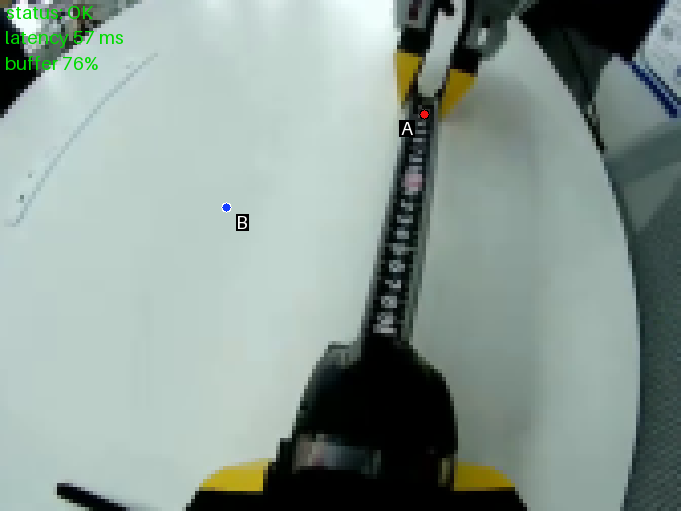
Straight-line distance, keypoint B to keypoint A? About 163 mm.
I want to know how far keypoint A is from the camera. Looks like 226 mm.
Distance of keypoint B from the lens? 197 mm.
